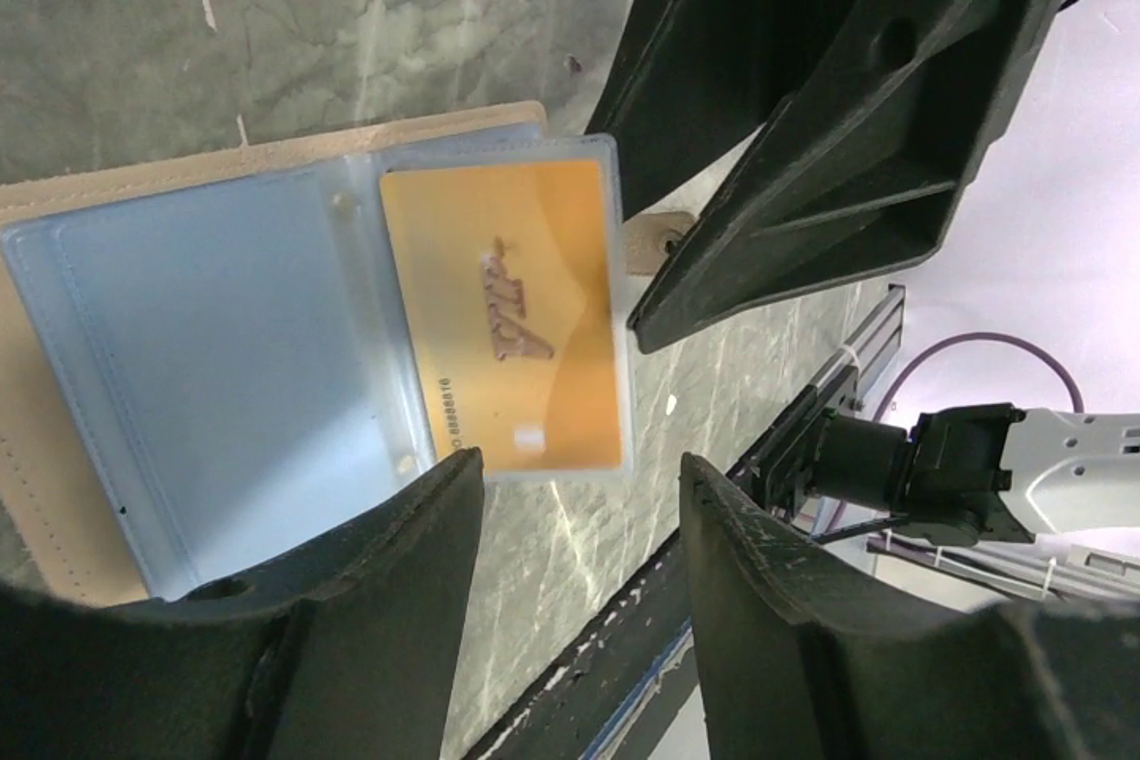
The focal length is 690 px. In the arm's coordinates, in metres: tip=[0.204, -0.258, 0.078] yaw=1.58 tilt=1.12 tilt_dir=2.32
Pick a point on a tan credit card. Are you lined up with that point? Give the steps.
Tan credit card: pixel (499, 244)
Where the gripper would land if lowered straight down: (378, 415)
Offset right in the picture ≈ 0.009 m
Offset up in the picture ≈ 0.046 m
Picture right, in the arm's axes = (cos(yaw), sin(yaw)) = (cos(1.58), sin(1.58)) = (-0.009, 1.000)
Picture up, in the arm's axes = (-sin(yaw), cos(yaw)) = (-1.000, -0.009)
Move = offset right × picture right + offset up × picture up = 0.009 × (-0.009, 1.000) + 0.046 × (-1.000, -0.009) = (-0.046, 0.009) m
New position = tip + move = (0.204, -0.258) + (-0.046, 0.009) = (0.158, -0.249) m
Distance to move = √((-0.046)² + 0.009²) = 0.047 m
Lined up (within 0.02 m)? 0.047 ≥ 0.02, so no
